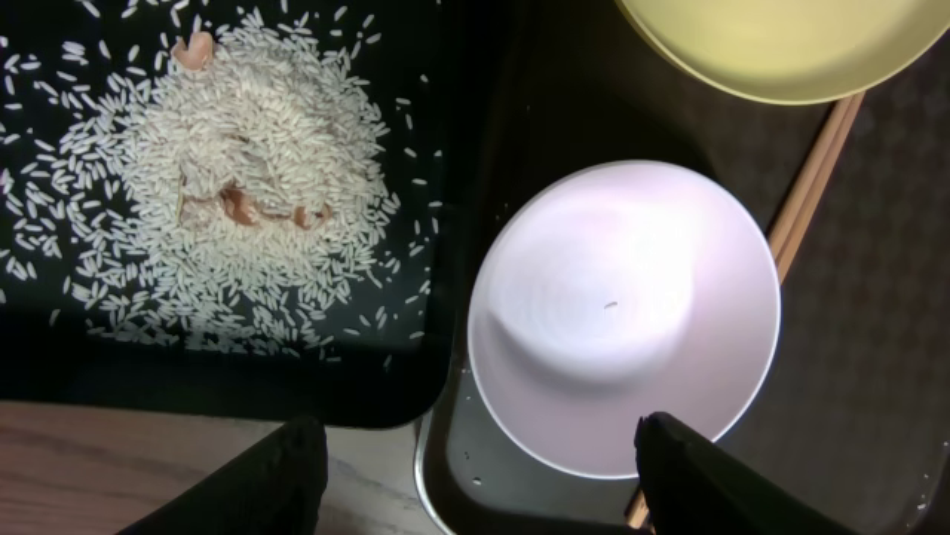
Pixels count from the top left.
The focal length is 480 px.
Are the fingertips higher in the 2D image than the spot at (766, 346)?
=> No.
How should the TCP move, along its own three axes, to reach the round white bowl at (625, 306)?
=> 0.068 m right / 0.041 m down / 0.121 m forward.
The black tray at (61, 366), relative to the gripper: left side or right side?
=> Left.
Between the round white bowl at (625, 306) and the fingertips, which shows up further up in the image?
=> The round white bowl at (625, 306).
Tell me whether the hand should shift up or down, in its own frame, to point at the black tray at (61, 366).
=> Down.
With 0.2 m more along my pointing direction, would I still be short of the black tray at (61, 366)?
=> No.
